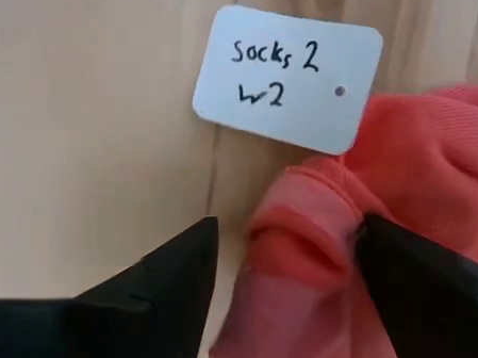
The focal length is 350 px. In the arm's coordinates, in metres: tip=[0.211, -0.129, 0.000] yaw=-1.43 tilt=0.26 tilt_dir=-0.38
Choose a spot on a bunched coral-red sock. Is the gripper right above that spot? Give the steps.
Bunched coral-red sock: at (411, 207)
Where the gripper would land: (285, 231)
Gap right in the image: about 0.033 m
Gap up in the image: about 0.011 m
Image right, in the arm's axes = (cos(yaw), sin(yaw)) = (cos(-1.43), sin(-1.43)) = (0.140, -0.990)
Image up, in the arm's axes = (-sin(yaw), cos(yaw)) = (0.990, 0.140)
Move = gap right * image right + gap up * image up = 0.033 * (0.140, -0.990) + 0.011 * (0.990, 0.140) = (0.016, -0.031) m
New position = tip + move = (0.211, -0.129) + (0.016, -0.031) = (0.227, -0.160) m
Length of the move = sqrt(0.016^2 + (-0.031)^2) = 0.035 m
Lined up (within 0.02 m)? 0.035 >= 0.02, so no
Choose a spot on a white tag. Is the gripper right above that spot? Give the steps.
White tag: at (285, 78)
Where the gripper would land: (285, 231)
Gap right in the image: about 0.000 m
Gap up in the image: about 0.047 m
Image right, in the arm's axes = (cos(yaw), sin(yaw)) = (cos(-1.43), sin(-1.43)) = (0.140, -0.990)
Image up, in the arm's axes = (-sin(yaw), cos(yaw)) = (0.990, 0.140)
Move = gap right * image right + gap up * image up = 0.000 * (0.140, -0.990) + 0.047 * (0.990, 0.140) = (0.047, 0.007) m
New position = tip + move = (0.211, -0.129) + (0.047, 0.007) = (0.258, -0.122) m
Length of the move = sqrt(0.047^2 + 0.007^2) = 0.048 m
Lined up (within 0.02 m)? 0.048 >= 0.02, so no
